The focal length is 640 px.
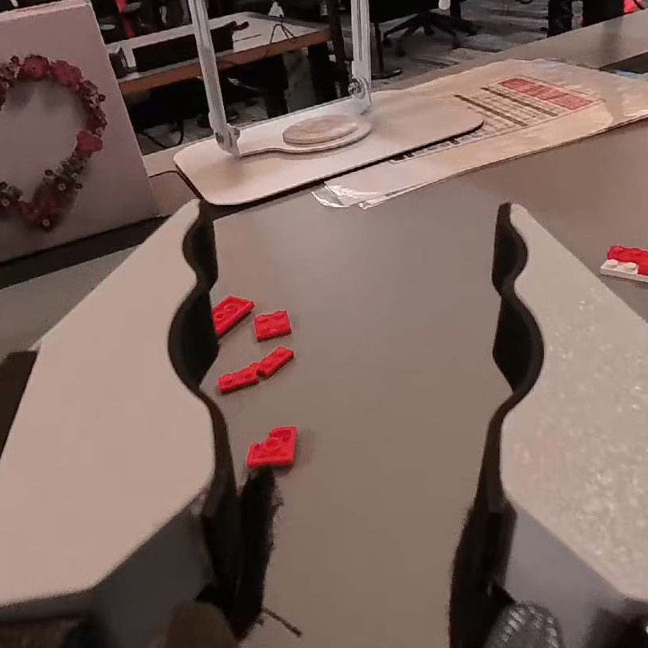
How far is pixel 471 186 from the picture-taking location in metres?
0.396

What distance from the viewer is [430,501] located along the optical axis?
8.19 inches

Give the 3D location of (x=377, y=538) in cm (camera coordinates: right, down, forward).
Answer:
(1.7, 6.3, 20.1)

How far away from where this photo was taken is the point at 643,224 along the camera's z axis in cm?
32.2

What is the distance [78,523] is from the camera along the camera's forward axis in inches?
2.81

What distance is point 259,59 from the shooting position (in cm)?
160.2

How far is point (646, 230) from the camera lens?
31.4 cm

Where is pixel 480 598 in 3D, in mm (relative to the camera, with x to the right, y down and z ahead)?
(43, 73, 178)

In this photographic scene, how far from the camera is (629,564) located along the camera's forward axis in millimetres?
66

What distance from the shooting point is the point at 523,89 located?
538 mm

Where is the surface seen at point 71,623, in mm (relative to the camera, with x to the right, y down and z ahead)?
(-23, 27, 64)

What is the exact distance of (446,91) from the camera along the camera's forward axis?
57.5 centimetres
